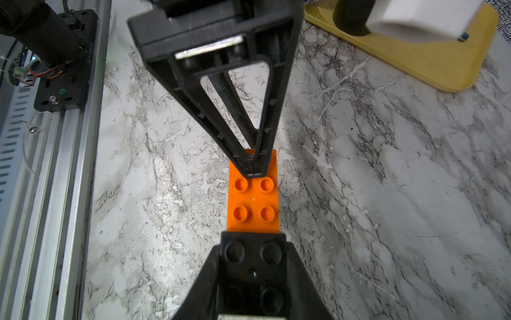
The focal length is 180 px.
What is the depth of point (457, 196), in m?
0.231
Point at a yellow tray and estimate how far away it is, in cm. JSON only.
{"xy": [446, 63], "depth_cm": 28.6}
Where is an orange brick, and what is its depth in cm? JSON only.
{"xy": [252, 200], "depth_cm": 10.9}
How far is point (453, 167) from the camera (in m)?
0.243
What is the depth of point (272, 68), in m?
0.063
